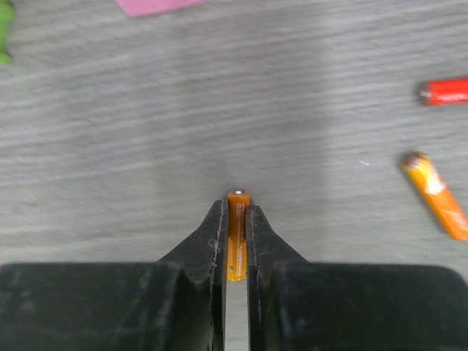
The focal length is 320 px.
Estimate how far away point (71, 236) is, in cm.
16.4
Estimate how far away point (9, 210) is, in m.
0.17
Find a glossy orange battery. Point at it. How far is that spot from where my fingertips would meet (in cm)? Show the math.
Where the fingertips would meet: pixel (238, 212), depth: about 14.9 cm
Glossy orange battery: pixel (417, 166), depth: about 13.6 cm
Forward = object depth - fingertip depth = 13.6 - 14.9 = -1.3 cm
Right of the fingertips: about 7.8 cm
Down from the fingertips: about -2.1 cm
Straight-line distance = sqrt(forward^2 + right^2 + down^2) = sqrt((-1.3)^2 + 7.8^2 + (-2.1)^2) = 8.2 cm
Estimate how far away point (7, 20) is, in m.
0.15
